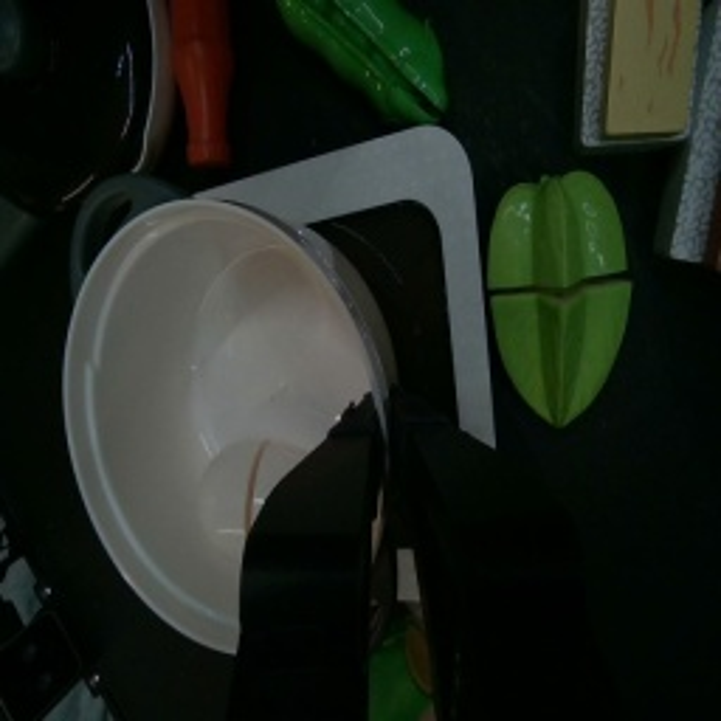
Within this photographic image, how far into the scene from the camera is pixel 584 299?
135mm

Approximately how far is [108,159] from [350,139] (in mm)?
102

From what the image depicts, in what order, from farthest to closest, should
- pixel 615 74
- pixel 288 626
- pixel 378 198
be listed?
pixel 378 198 → pixel 615 74 → pixel 288 626

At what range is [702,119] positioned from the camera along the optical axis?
0.120m

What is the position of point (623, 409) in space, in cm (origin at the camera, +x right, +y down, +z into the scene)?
(9.2, 1.3, 15.3)

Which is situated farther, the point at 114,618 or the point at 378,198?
the point at 114,618

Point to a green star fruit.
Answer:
(561, 297)

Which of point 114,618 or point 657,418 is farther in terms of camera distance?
point 114,618

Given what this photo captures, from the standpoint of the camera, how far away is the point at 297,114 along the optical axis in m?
0.173

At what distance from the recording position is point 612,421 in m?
0.155

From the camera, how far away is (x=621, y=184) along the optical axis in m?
0.144

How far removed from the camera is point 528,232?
0.453 feet

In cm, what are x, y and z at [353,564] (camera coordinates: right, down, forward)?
(-0.1, 2.4, 7.1)

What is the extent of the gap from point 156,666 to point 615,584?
22.7cm

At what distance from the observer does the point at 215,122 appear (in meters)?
0.171

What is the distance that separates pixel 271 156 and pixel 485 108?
0.083 m

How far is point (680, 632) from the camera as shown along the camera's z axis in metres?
0.157

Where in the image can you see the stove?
[426, 240]

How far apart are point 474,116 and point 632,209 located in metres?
0.057
